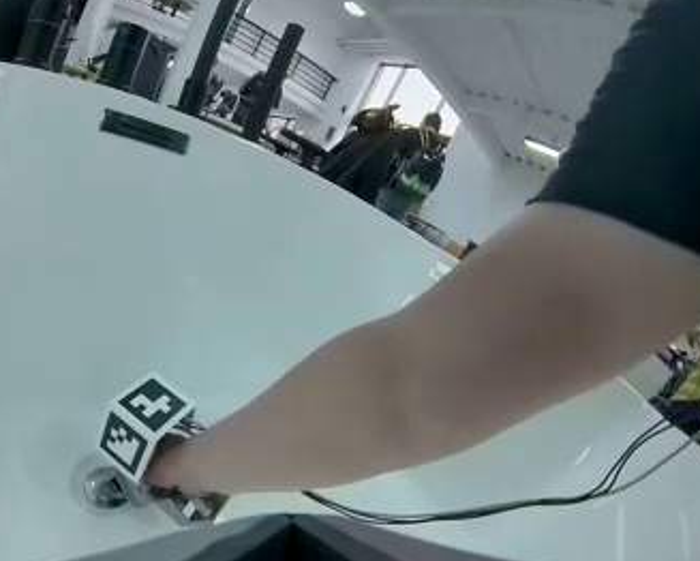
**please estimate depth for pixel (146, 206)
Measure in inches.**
13.1 in.

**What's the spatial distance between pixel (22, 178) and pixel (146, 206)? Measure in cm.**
14.0 cm.

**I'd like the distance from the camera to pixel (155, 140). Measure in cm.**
30.7 cm.

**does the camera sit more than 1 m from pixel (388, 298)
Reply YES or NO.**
NO.

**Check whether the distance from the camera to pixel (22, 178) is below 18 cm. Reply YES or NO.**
NO.

